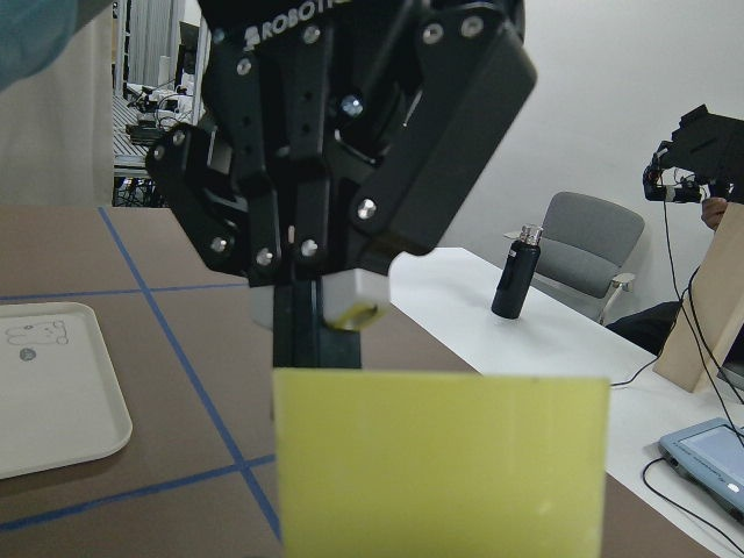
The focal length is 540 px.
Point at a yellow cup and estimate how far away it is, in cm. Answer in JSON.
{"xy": [401, 464], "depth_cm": 11.9}
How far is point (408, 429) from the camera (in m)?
0.12
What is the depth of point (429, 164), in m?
0.15
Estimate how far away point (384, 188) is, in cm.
15.2
